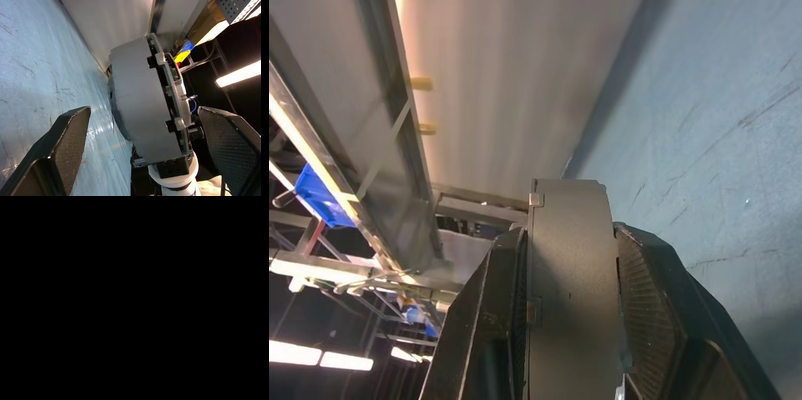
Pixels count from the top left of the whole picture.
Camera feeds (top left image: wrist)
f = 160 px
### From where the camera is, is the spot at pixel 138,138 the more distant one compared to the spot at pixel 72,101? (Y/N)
N

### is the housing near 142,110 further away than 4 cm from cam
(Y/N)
Y

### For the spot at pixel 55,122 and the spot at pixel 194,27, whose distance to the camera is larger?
spot at pixel 194,27

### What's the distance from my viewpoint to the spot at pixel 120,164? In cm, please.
42.4

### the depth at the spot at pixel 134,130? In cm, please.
9.0

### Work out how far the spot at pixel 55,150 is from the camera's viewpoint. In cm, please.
6.0

